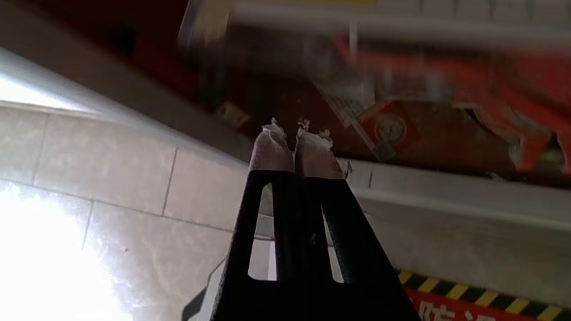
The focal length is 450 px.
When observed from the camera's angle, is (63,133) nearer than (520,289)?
No

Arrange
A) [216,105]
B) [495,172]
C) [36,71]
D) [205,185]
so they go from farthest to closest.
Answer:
[205,185] > [495,172] > [216,105] > [36,71]

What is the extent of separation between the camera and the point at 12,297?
64.04 inches

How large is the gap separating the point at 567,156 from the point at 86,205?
158.0 cm

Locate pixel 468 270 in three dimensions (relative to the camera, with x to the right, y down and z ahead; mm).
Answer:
(479, 288, 1212)

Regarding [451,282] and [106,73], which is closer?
[106,73]

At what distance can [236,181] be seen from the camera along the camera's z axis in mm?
1433

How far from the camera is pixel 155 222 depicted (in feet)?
4.91

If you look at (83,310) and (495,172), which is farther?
(83,310)

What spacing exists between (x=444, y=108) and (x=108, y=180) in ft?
4.73

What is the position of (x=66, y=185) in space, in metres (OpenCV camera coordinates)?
(-0.822, 0.092, 1.631)

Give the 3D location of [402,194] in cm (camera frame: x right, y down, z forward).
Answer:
(8.8, 2.6, 34.6)

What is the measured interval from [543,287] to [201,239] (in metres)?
0.96

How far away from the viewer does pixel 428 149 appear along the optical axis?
1.160 ft

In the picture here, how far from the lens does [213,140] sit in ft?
0.92

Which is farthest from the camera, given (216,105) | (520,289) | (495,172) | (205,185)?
(205,185)

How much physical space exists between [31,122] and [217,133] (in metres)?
1.75

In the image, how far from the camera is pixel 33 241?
163.7 centimetres

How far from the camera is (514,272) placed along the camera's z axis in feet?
3.88

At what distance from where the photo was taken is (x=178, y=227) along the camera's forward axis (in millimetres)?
1471

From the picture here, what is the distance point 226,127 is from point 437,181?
0.534 ft

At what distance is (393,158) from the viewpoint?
0.36 meters

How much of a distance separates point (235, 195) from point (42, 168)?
2.703 feet
